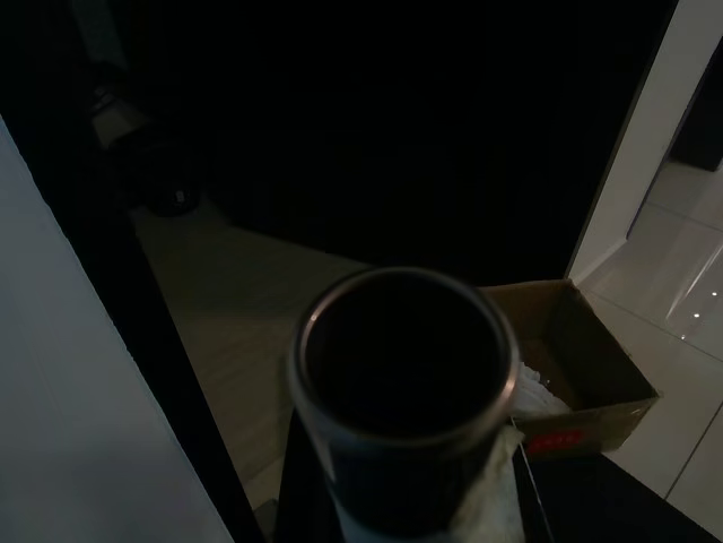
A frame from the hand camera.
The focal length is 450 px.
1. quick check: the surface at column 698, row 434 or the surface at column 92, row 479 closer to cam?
The surface at column 92, row 479, I think.
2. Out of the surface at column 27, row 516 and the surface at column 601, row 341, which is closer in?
The surface at column 27, row 516 is closer to the camera.
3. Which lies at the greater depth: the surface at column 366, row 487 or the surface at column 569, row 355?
That would be the surface at column 569, row 355.
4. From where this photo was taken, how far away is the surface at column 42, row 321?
Looks like 237mm.
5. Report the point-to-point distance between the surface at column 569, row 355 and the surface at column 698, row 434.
Estimated: 257mm.
